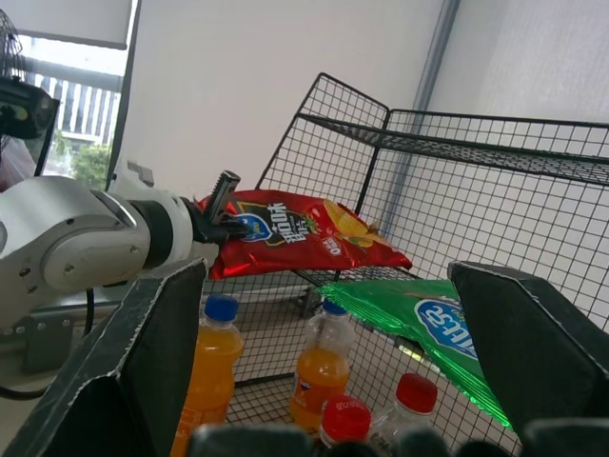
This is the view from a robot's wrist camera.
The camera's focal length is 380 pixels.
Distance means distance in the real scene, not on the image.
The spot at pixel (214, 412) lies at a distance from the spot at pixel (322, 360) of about 0.12 m.
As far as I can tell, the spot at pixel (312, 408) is 0.39 m from the camera.
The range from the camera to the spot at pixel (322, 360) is 0.40 m.
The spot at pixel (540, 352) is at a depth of 0.07 m.
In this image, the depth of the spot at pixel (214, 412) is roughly 0.33 m.
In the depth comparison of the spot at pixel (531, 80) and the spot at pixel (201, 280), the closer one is the spot at pixel (201, 280).
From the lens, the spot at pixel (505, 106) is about 0.71 m away.
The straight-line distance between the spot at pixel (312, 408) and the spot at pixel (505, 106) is 0.65 m.
